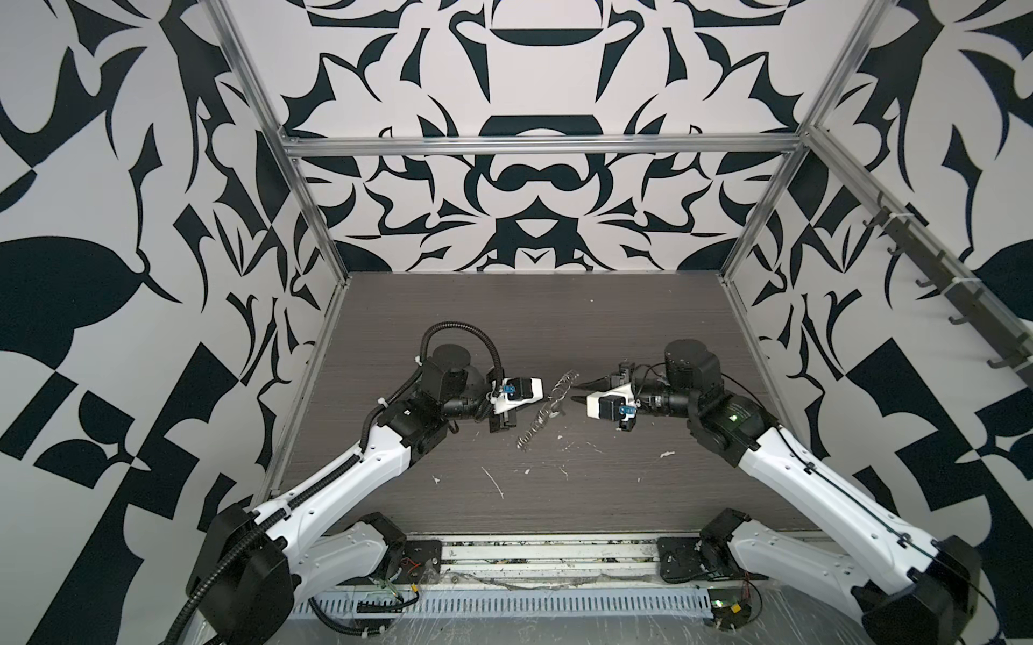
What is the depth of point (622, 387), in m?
0.602
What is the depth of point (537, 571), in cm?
74.7
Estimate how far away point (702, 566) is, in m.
0.737
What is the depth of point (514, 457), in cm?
89.0
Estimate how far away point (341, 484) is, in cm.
47.7
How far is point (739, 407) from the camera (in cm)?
54.7
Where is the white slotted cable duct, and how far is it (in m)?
(509, 603), 0.717 m
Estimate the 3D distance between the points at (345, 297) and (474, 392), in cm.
74.5
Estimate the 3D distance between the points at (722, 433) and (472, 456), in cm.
53.8
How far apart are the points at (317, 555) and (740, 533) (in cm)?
62.0
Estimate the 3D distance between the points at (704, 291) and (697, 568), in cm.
74.6
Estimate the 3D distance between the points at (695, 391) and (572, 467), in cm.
40.3
